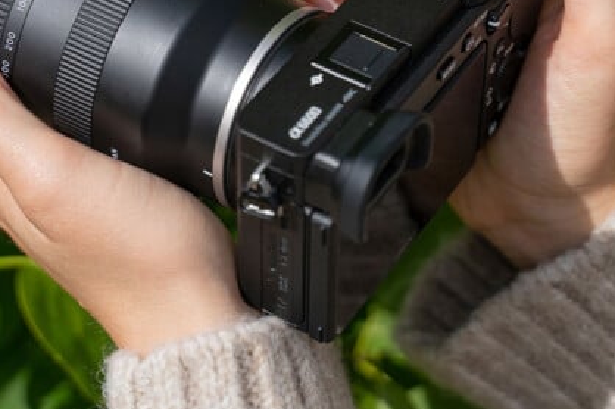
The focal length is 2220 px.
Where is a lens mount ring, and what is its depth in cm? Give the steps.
Location: (246, 90)
Endpoints: (214, 194), (297, 8)
Apparent span = √((297 − 214)² + (194 − 8)²) = 204 px
True span ≈ 6.0 cm
Depth = focal length × true span / apparent span = 2220 × 6.0 / 204 = 65.3 cm
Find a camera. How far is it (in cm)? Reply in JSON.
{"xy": [186, 40], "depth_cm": 65.7}
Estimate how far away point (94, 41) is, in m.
0.67
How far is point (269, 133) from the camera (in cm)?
60.2
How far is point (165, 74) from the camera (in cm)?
65.4
